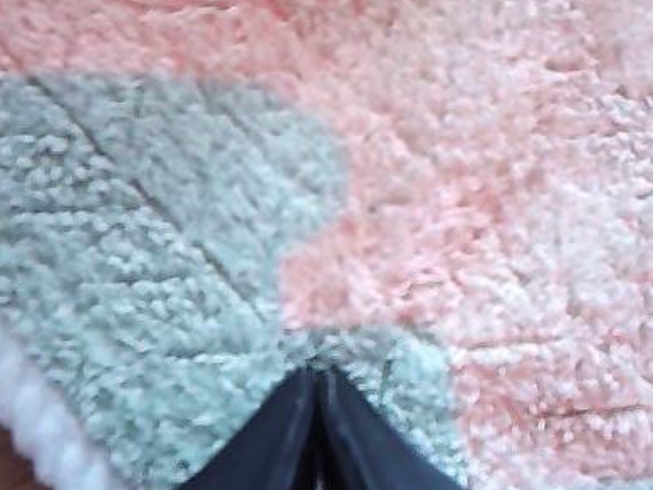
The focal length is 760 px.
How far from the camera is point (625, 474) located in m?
0.14

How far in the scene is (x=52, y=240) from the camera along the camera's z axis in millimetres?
128

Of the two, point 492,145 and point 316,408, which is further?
point 492,145

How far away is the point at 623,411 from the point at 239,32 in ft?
0.32

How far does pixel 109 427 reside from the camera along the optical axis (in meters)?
0.12

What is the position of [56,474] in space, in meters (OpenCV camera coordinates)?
(-0.044, 0.037, 0.123)

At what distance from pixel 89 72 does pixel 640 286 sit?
10.8cm

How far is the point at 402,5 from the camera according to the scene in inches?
5.76

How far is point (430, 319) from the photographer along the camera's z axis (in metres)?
0.14

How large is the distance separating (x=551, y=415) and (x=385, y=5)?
0.267ft

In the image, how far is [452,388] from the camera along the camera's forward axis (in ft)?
0.44

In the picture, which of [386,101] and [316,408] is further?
[386,101]

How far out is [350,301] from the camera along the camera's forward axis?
0.441 feet

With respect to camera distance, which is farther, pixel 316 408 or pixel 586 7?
pixel 586 7

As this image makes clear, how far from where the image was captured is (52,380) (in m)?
0.12

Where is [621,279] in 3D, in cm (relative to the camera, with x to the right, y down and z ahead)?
(5.4, 0.6, 14.4)

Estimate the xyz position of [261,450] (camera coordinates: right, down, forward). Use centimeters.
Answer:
(-0.9, 2.7, 10.0)

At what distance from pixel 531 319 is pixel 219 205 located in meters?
0.06

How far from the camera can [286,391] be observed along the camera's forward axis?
120mm

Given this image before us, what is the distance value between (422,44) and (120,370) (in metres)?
0.08

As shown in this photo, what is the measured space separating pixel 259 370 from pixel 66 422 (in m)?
0.03
